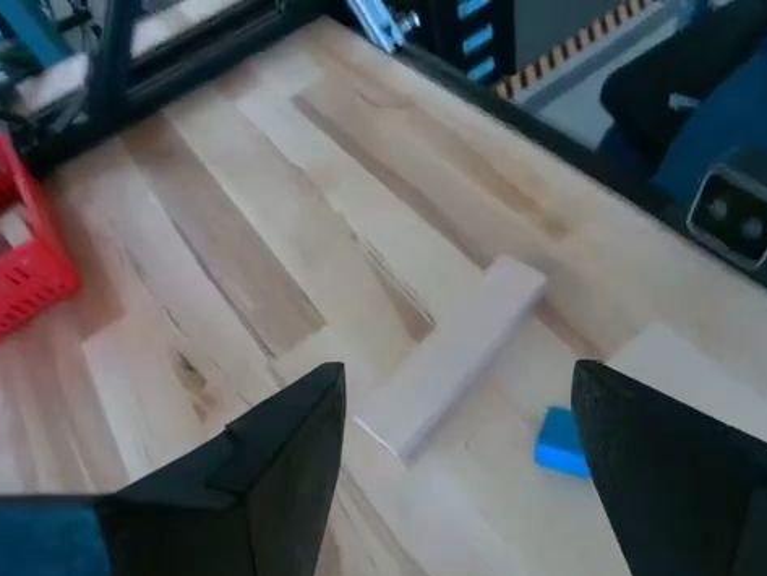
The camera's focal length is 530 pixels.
- Held up as a printed transparency and seen from its printed side, which side of the plain light-wood rectangular block located at (409, 404) would the blue block located at (557, 447) be on, right or left?
- right
- If the image were flipped so that up becomes down, which side of the blue block located at (557, 447) would the plain light-wood rectangular block located at (409, 404) be on, right or left?
- left
